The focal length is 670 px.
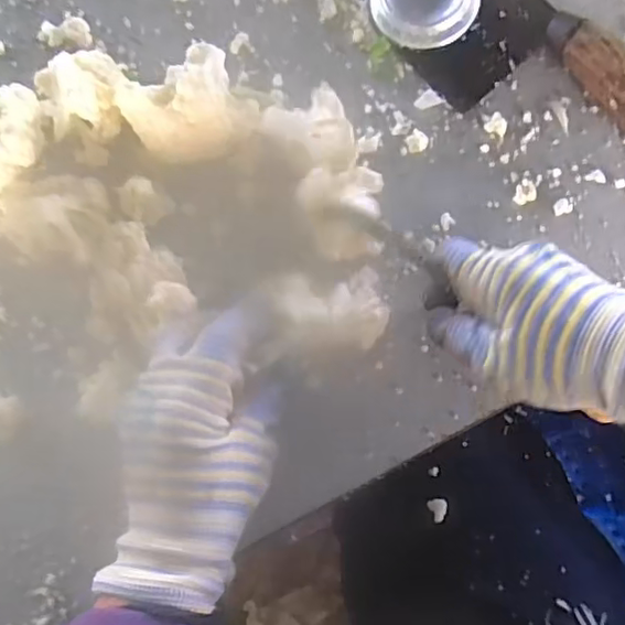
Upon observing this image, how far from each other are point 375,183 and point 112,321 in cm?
15.8

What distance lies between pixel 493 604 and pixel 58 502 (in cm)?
23.2

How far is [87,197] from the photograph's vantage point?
0.371 m

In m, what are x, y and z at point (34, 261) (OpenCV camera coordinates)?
(-0.150, -0.026, 0.382)

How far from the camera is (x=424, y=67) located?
1.328 ft

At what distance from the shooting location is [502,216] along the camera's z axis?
37.8 cm

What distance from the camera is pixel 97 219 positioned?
1.222ft

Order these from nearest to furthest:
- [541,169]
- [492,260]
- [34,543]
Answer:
1. [492,260]
2. [34,543]
3. [541,169]

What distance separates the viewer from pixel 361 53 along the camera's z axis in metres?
0.411

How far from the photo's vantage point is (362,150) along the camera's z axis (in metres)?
0.394

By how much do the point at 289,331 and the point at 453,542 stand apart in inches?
5.72

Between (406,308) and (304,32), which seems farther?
(304,32)

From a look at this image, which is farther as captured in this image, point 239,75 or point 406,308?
point 239,75

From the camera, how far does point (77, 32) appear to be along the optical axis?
42.4 cm

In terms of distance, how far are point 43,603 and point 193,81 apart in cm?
27.1

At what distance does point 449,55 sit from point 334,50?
0.224ft

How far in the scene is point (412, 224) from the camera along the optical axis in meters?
0.378

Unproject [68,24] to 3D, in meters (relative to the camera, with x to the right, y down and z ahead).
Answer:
(-0.142, -0.168, 0.425)

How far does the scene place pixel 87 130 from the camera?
388 millimetres

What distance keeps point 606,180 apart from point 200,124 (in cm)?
22.9

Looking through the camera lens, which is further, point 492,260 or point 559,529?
point 559,529

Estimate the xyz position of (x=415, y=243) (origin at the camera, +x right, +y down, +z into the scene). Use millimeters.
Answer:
(58, -38, 373)

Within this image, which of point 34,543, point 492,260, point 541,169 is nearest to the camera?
point 492,260
